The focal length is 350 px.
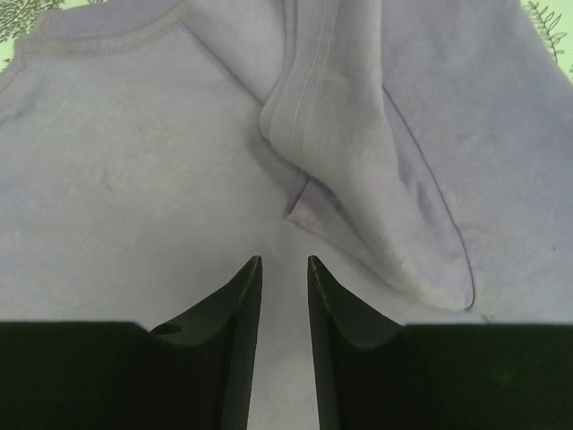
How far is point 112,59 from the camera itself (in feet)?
0.612

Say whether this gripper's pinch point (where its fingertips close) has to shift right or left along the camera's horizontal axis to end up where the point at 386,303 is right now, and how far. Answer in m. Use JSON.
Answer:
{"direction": "right", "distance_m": 0.055}

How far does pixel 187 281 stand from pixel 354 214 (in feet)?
0.318

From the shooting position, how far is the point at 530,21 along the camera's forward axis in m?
0.177

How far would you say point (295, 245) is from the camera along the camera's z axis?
0.188 metres

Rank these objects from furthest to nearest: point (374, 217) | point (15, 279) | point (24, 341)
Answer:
point (15, 279), point (374, 217), point (24, 341)

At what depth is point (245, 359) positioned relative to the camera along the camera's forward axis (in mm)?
99

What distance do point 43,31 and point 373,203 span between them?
0.197m

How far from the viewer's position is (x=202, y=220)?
0.190m

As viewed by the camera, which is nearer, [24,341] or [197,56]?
[24,341]

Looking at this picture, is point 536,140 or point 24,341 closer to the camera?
point 24,341

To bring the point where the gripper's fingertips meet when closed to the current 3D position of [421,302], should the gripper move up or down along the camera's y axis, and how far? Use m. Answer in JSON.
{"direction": "down", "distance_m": 0.025}

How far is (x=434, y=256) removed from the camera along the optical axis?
0.607 ft

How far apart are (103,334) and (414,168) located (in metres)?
0.176

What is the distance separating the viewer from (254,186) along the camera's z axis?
0.615 feet

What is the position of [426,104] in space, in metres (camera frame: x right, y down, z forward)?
(0.072, -0.059, 0.181)

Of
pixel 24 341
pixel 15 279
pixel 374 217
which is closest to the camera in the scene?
pixel 24 341

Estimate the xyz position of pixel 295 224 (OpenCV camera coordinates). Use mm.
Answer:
(5, 3, 188)

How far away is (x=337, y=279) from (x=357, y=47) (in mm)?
117

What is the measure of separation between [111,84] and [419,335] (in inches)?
8.07

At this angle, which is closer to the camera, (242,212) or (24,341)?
(24,341)

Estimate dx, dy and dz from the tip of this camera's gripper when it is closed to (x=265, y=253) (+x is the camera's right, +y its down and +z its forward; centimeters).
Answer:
(-1.0, -0.1, 4.0)

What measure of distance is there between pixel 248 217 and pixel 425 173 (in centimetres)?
9.6

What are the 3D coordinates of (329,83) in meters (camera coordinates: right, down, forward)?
(0.021, -0.067, 0.173)

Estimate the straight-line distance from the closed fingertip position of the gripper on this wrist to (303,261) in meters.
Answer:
0.041

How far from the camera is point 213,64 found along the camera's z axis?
185 millimetres

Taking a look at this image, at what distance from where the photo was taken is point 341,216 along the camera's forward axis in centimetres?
18.6
